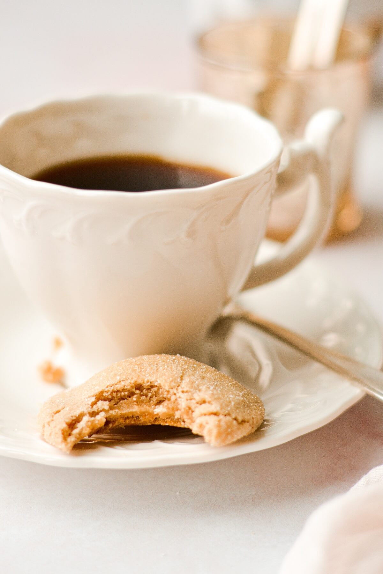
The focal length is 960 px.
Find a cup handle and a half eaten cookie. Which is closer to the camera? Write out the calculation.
Cup handle: pixel (318, 195), depth ≈ 32.5 cm
Half eaten cookie: pixel (154, 401), depth ≈ 26.2 cm
Compare the depths: 26.2 < 32.5
Closer: half eaten cookie
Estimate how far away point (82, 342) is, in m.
0.300
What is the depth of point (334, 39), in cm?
38.9
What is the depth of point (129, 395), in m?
0.264
